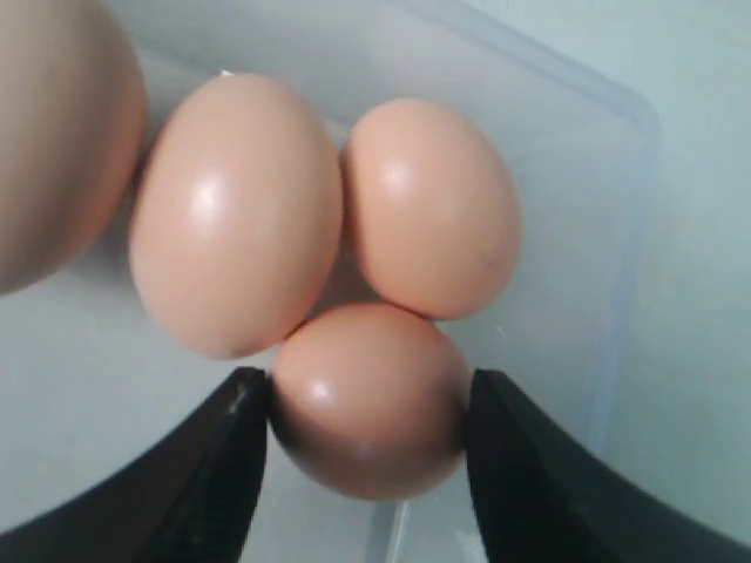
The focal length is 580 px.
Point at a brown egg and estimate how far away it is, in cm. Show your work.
Location: (371, 381)
Endpoints: (370, 304), (370, 500)
Apparent size = 500 − 304 = 196 px
True size ≈ 3.8 cm
Distance = focal length × true size / apparent size = 580 × 3.8 / 196 = 11.2 cm
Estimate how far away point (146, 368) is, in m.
0.127
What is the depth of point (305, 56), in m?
0.151
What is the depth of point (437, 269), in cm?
11.3
